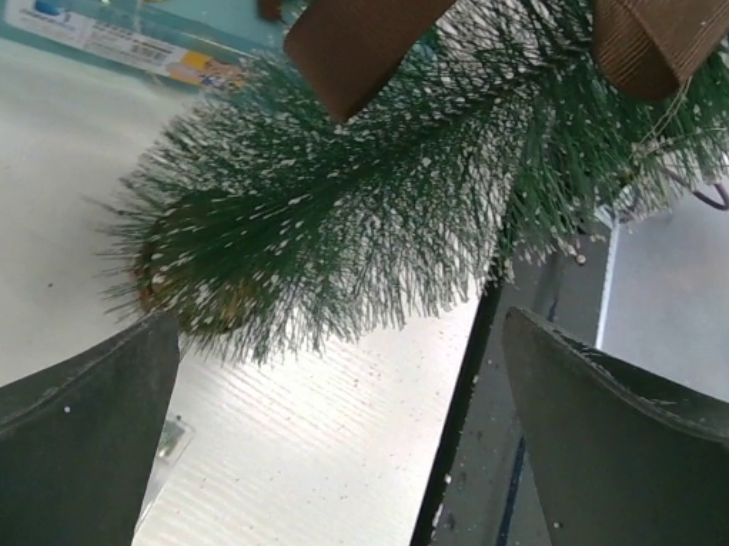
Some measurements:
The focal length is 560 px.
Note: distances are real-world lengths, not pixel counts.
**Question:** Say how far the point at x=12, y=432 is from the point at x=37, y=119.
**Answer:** 274 millimetres.

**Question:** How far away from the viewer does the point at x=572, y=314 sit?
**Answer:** 507 millimetres.

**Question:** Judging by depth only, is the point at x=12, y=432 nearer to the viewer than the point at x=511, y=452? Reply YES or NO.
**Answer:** YES.

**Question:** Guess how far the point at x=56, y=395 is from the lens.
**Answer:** 88 millimetres.

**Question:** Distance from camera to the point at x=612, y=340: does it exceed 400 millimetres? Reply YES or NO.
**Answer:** YES.

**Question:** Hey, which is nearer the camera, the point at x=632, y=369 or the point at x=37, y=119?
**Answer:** The point at x=632, y=369.

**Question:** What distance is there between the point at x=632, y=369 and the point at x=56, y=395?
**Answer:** 98 millimetres.

